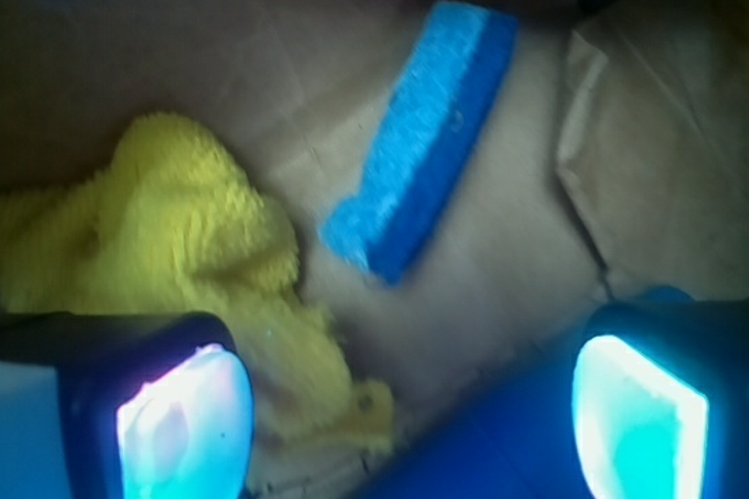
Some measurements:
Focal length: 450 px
Quick check: width of the blue sponge in centimeters? Reply in plain English.
Roughly 2.1 cm.

What's the biggest dimension of the blue sponge in centimeters? Reply in plain English.
around 6.5 cm

How far is the blue sponge from where the picture was taken in centimeters? Reply in plain English.
Around 9.6 cm.

Estimate the distance between the camera and the yellow cloth. Measure in centimeters. Reply in plain English.
Roughly 7.9 cm from the viewpoint.

